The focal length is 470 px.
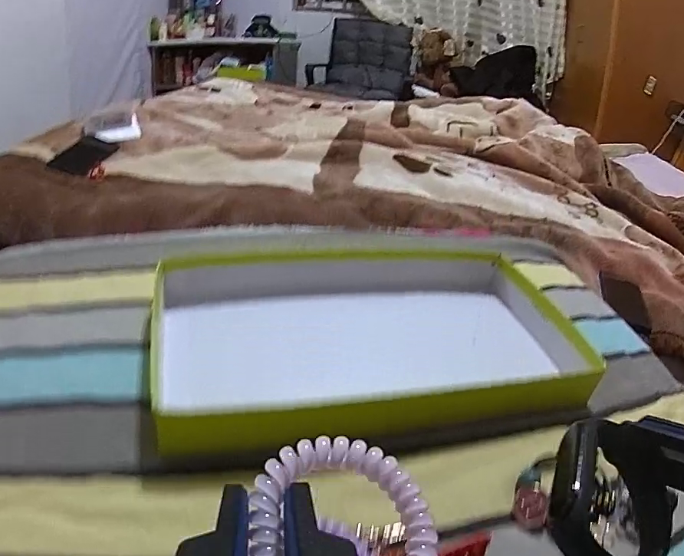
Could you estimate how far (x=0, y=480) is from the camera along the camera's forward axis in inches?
6.67

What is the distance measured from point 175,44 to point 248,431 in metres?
2.58

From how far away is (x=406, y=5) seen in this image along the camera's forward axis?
2.31m

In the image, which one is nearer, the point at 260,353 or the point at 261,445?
the point at 261,445

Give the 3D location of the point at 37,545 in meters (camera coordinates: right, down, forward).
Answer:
(-0.129, 0.111, 0.147)

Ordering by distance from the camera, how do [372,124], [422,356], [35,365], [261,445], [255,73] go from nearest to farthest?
[261,445] → [35,365] → [422,356] → [372,124] → [255,73]

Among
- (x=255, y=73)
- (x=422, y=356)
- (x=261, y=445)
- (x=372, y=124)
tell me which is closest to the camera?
(x=261, y=445)

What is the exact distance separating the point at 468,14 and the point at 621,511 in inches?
106.14

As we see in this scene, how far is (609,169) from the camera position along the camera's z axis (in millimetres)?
1325

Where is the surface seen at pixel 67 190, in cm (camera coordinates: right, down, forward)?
(-42.2, -15.8, 64.9)

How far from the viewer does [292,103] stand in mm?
1467

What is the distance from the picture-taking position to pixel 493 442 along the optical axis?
0.24 metres

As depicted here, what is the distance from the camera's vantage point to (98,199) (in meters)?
0.63

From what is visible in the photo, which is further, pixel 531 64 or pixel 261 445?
pixel 531 64

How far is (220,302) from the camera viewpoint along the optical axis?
0.33m

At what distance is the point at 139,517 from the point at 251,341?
5.51 inches

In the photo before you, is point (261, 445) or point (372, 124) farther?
point (372, 124)

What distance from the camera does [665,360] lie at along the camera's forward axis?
539 mm

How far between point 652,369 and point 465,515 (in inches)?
9.97

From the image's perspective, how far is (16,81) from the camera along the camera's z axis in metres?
1.37

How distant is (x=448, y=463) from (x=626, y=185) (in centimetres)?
133.6

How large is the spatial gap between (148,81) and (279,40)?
2.445 ft

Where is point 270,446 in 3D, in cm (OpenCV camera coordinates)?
(-3.5, 8.3, 22.0)
